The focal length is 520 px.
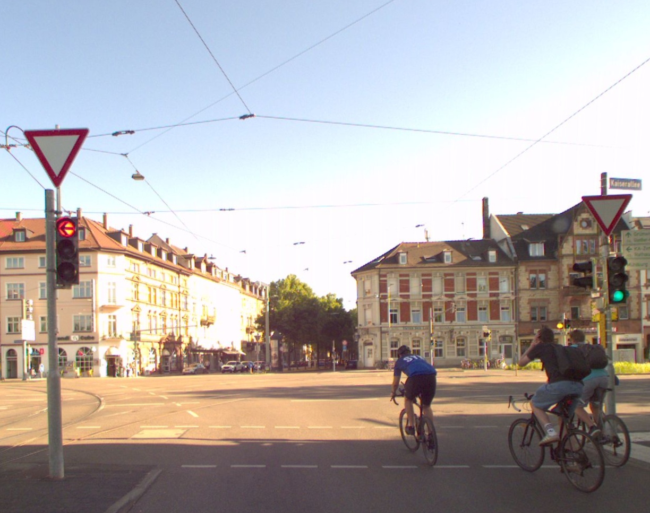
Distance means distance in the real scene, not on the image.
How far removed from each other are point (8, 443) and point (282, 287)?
61265 millimetres

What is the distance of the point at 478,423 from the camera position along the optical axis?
11.2 metres

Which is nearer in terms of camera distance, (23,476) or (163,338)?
(23,476)

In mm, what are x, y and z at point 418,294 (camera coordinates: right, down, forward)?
(10032, 4384, 59533)

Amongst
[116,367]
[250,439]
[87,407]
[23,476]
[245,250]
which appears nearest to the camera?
[23,476]

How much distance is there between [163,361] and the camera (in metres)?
66.2

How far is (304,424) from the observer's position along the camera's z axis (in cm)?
1068

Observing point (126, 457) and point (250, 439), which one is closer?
point (126, 457)

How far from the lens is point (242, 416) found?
12044mm

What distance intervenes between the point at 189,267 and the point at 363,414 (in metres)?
67.1

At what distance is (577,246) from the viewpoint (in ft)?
204

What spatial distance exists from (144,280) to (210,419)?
5501 cm

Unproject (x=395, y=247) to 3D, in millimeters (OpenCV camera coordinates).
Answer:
(8097, -768, 64971)

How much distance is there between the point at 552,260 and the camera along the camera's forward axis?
2436 inches

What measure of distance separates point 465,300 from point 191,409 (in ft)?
166

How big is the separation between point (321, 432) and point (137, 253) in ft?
181

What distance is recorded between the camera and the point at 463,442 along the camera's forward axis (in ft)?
29.0

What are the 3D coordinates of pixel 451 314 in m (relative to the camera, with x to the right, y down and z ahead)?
(13.68, 6.68, 59.65)

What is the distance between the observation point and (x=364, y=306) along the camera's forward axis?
60326mm

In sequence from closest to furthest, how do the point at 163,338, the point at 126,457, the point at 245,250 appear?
1. the point at 126,457
2. the point at 245,250
3. the point at 163,338

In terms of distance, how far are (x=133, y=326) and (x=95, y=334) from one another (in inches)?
204

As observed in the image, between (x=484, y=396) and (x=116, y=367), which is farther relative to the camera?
(x=116, y=367)

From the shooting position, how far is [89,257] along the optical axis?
184 feet
